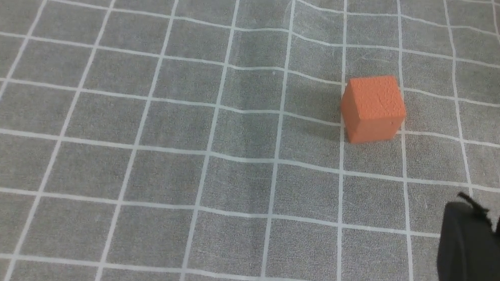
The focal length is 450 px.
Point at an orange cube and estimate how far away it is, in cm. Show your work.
Pixel: (374, 111)
Edges: (369, 77), (376, 140)
Size in pixels = sqrt((376 - 369)^2 + (140 - 77)^2) = 63 px
Physical size: about 4.8 cm
Distance = focal length * physical size / size in pixels = 450 * 4.8 / 63 = 34.3 cm
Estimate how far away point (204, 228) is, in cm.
28.7
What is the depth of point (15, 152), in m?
0.295
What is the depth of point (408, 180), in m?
0.333
